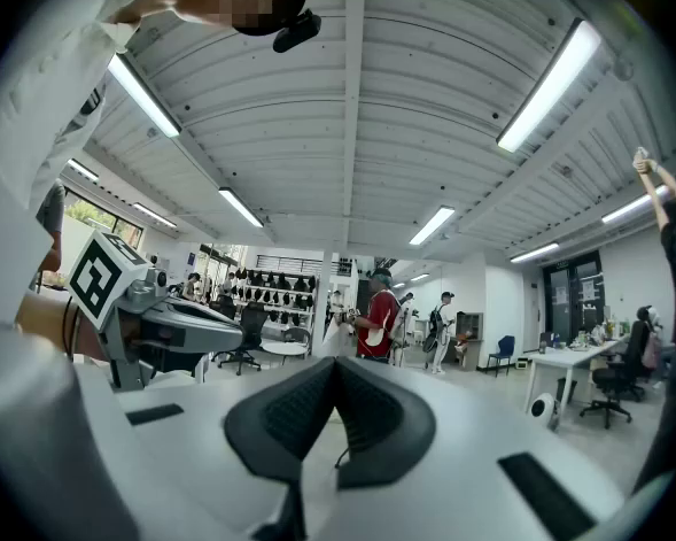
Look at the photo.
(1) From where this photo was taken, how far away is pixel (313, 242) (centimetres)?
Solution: 454.8 centimetres
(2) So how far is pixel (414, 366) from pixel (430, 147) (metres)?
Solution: 4.089 metres
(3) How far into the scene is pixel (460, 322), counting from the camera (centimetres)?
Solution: 378.0 centimetres
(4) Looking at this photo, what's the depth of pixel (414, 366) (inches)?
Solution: 135.6 inches
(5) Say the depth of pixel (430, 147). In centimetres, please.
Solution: 150.7 centimetres
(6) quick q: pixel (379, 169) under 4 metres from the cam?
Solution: yes
